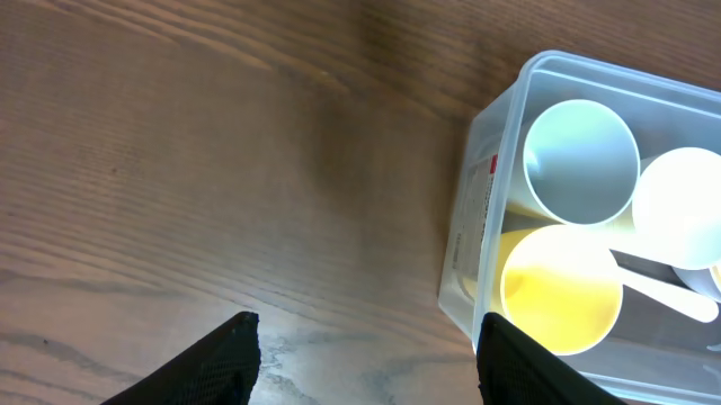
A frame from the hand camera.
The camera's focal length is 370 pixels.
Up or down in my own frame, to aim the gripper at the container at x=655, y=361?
It's down.
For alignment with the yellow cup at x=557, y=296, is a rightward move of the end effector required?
Yes
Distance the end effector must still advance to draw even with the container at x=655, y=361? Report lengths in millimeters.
It's 150 millimeters.
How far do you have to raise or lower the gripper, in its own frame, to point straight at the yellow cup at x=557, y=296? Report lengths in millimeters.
Go 95 millimeters down.
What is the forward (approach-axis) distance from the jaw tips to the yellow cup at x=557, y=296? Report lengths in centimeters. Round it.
13 centimeters in the pointing direction.
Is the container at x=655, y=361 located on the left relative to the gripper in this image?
No
